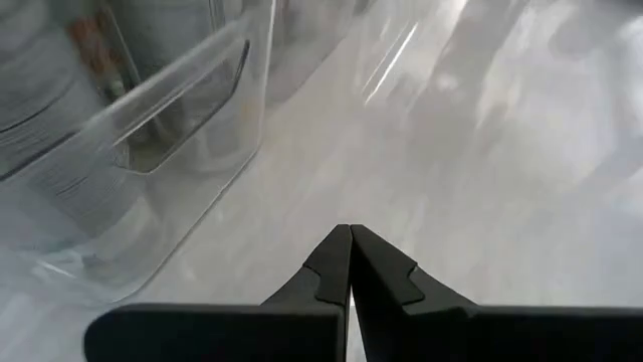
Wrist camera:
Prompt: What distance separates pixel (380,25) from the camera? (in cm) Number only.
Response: 31

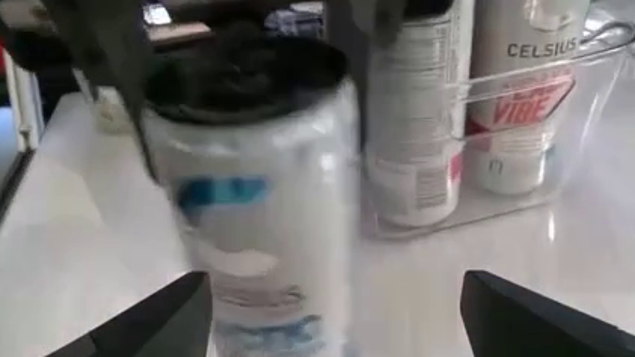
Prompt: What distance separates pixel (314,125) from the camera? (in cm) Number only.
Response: 11

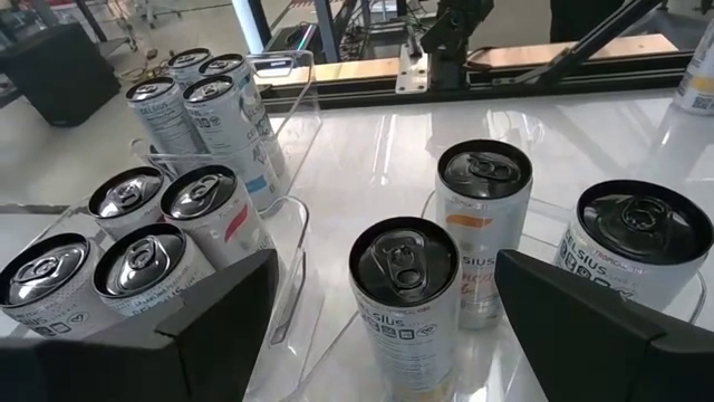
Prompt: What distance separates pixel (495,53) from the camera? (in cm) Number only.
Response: 64

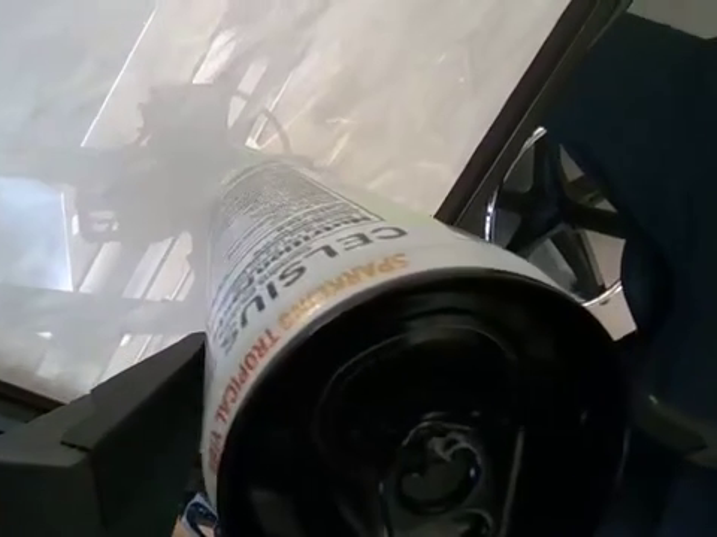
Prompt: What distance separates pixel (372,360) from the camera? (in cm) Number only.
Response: 7

